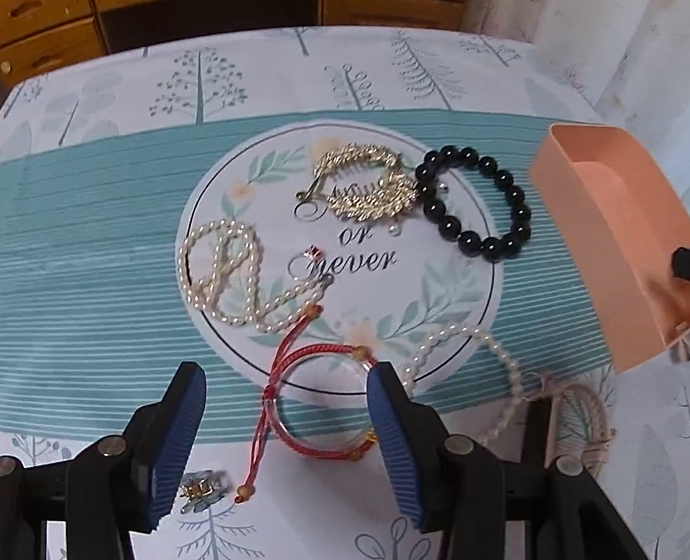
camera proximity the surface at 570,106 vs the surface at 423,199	the surface at 423,199
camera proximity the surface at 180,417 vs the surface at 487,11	the surface at 180,417
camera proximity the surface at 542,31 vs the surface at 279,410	the surface at 279,410
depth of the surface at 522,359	8 inches
